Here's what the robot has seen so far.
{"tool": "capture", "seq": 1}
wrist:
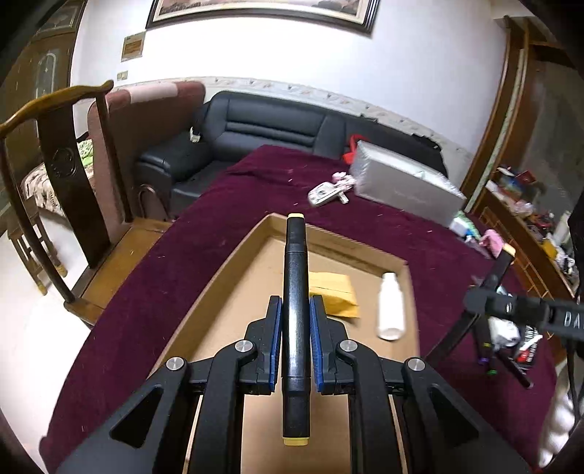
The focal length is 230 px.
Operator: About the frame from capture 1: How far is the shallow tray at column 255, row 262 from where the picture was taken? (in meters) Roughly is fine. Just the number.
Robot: 0.27
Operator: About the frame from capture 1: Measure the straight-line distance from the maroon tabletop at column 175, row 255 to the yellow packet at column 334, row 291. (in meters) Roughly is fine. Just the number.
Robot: 0.18
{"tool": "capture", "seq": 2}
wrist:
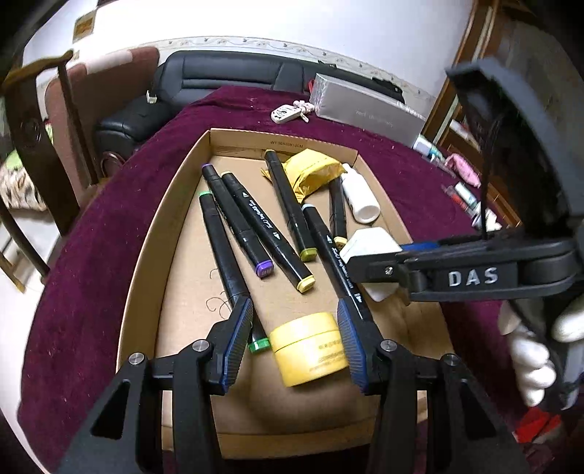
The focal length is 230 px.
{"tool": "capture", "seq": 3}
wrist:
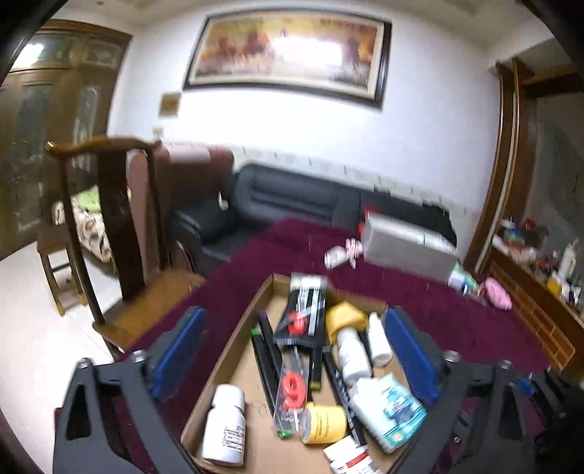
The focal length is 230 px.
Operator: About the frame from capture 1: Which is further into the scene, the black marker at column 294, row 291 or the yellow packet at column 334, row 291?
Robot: yellow packet
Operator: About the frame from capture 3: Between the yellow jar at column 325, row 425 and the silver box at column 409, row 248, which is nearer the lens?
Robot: yellow jar
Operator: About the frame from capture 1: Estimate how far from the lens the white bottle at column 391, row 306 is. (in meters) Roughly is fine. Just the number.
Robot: 0.23
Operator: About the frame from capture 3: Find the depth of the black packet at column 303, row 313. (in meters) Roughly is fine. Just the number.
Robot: 0.26
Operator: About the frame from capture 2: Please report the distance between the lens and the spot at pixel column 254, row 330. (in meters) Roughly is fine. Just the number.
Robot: 0.12
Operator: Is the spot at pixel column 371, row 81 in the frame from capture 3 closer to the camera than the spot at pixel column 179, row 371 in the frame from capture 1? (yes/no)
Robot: No.
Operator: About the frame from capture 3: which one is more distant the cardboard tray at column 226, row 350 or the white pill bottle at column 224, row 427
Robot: cardboard tray
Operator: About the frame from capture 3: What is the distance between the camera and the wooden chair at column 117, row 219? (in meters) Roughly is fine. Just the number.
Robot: 0.49
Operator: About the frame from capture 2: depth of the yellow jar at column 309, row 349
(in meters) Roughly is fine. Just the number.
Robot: 0.10
